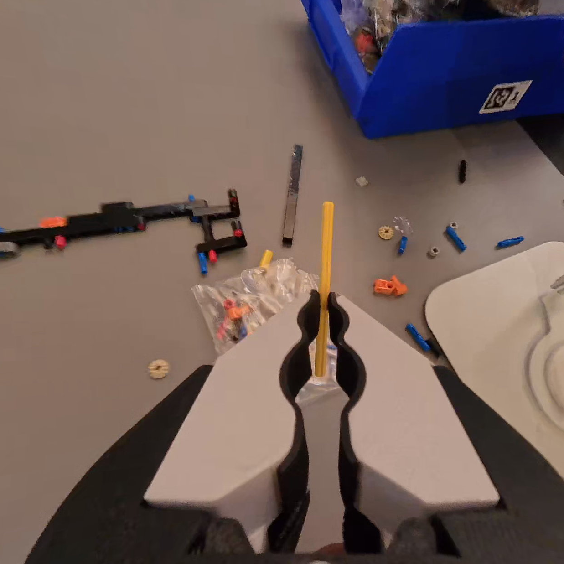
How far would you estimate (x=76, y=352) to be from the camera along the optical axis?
0.856ft

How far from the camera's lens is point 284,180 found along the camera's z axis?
1.109ft

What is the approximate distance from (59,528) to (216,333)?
0.206 m

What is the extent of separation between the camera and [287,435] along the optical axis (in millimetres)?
72

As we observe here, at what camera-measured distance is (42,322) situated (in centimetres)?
27.1

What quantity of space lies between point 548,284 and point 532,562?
0.305 meters

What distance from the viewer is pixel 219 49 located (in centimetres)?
41.8

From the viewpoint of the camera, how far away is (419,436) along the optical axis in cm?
6.9

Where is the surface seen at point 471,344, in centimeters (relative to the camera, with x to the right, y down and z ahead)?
(14.5, 4.9, 26.0)

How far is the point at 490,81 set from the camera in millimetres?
330

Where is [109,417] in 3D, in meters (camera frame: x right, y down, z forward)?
(-0.108, 0.090, 0.240)

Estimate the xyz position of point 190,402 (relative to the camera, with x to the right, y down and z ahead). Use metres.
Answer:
(-0.020, 0.028, 0.083)

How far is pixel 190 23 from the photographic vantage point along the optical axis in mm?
435

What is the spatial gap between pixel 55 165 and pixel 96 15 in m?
0.193

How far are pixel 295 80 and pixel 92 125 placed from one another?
19.3cm

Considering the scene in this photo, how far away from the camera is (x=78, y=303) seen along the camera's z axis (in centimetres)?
27.9
